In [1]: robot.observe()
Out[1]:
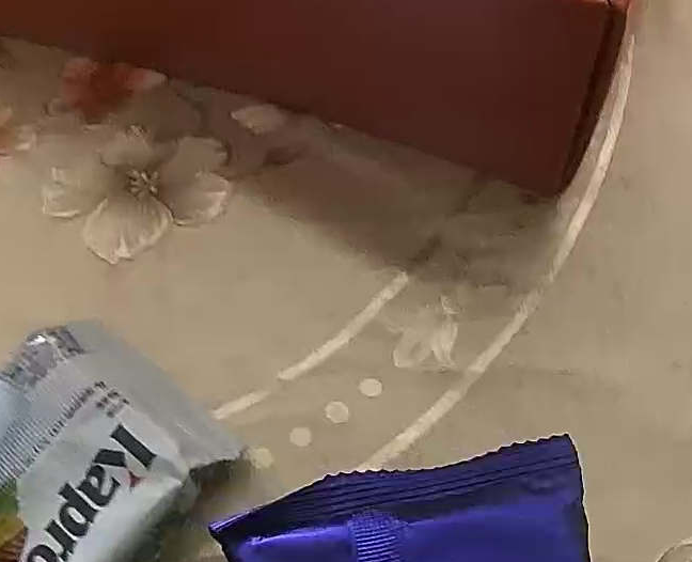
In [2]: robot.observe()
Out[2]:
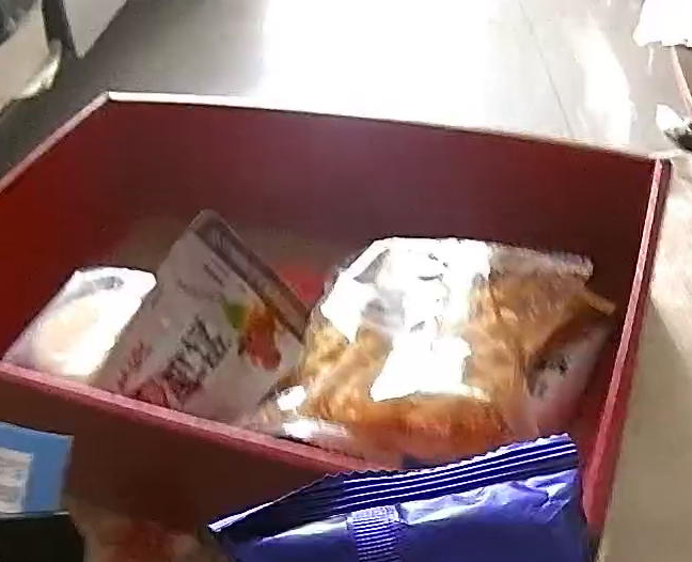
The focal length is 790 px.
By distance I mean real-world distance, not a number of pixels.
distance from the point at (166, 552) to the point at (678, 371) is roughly 20.7 centimeters
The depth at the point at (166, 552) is 25.8 centimeters.
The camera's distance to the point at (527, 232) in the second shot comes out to 33.5 centimeters.
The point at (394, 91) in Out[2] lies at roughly 110.5 centimeters from the camera.
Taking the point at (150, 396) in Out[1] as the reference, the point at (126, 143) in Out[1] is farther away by 6.1 centimeters.
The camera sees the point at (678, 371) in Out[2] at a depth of 29.6 centimeters.
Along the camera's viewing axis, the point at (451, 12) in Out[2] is 134.5 centimeters out.
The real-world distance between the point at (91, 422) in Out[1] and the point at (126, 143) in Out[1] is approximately 9.7 centimeters.
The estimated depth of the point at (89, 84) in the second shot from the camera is 122.1 centimeters.
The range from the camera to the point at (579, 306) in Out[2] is 30.5 centimeters.
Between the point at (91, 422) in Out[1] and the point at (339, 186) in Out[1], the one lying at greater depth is the point at (339, 186) in Out[1].
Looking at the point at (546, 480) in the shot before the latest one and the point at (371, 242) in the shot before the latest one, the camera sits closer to the point at (546, 480) in the shot before the latest one.
